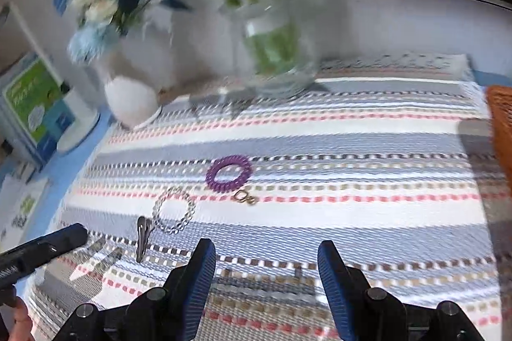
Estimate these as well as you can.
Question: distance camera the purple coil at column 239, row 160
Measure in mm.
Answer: ~307 millimeters

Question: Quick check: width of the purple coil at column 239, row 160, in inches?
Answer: ~2.3 inches

